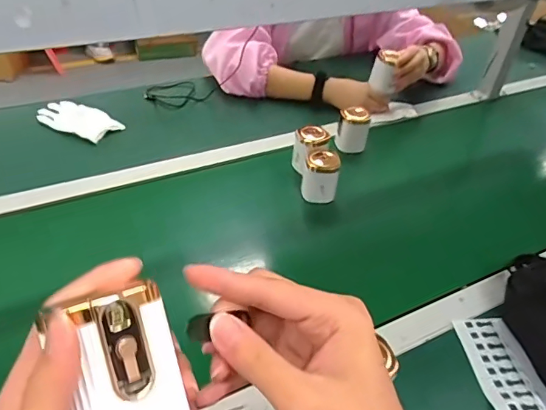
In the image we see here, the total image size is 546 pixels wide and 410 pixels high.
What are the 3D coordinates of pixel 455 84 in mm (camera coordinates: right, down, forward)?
(460, -305, 1180)

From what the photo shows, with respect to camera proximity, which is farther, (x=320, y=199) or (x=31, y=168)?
(x=31, y=168)

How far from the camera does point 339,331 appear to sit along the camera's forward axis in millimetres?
249

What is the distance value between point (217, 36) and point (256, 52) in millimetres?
154

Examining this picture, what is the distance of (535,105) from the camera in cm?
117.3

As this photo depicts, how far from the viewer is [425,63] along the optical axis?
1.041 metres

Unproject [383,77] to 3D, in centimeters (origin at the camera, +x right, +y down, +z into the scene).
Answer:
(23.3, -26.8, 98.1)

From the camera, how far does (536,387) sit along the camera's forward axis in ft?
1.784

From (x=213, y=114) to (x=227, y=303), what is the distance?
79.1 centimetres

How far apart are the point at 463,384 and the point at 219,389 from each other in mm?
397

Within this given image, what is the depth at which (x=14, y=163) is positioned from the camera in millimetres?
875

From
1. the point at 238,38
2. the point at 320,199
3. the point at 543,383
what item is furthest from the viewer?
the point at 238,38

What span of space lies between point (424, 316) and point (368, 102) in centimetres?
55.1

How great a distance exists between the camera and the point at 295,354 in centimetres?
27.6

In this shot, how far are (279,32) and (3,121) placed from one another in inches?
26.69

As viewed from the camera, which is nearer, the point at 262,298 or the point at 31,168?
the point at 262,298

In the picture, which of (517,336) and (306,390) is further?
(517,336)

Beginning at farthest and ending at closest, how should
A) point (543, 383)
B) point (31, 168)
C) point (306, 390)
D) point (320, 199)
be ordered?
point (31, 168), point (320, 199), point (543, 383), point (306, 390)

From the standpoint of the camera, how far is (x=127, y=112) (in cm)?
96.6

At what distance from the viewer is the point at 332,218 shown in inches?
30.83

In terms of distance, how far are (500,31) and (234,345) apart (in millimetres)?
1063

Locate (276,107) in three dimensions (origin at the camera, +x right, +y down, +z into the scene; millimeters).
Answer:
(9, -210, 1011)

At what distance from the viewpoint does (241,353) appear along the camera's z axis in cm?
24.3
